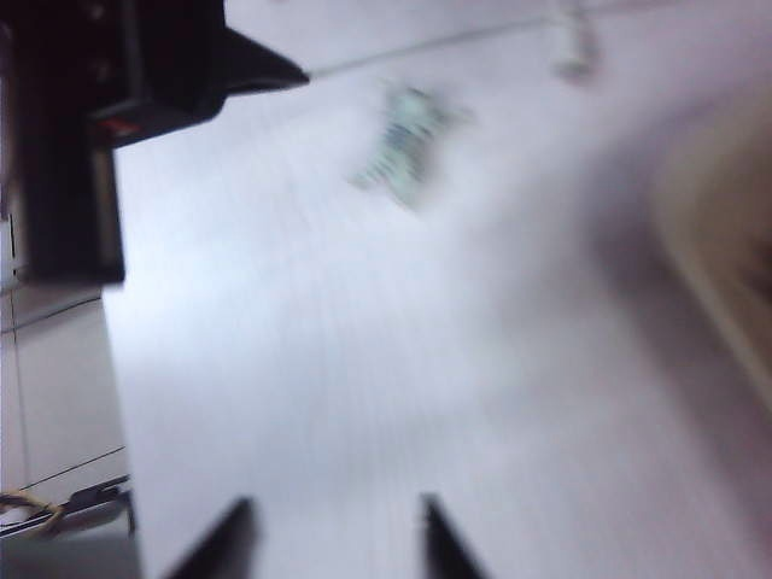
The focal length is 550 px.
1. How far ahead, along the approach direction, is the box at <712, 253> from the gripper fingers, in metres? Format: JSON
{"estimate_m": 0.131}
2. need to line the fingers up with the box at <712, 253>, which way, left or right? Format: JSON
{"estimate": "right"}
